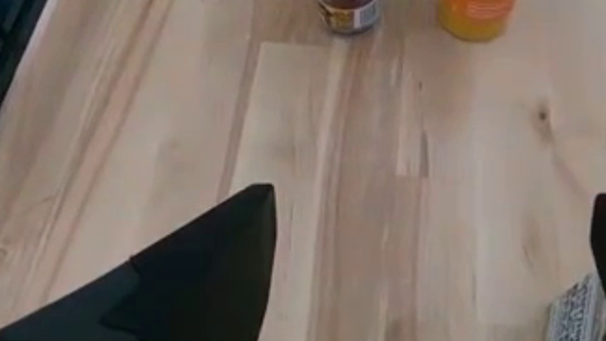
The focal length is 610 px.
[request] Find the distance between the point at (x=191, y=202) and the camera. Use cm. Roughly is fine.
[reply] Maybe 34 cm.
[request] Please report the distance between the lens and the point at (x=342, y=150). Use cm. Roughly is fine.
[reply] Approximately 34 cm.
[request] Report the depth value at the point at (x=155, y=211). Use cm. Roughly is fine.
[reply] About 34 cm.
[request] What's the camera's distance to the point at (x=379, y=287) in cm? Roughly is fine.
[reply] The depth is 31 cm.
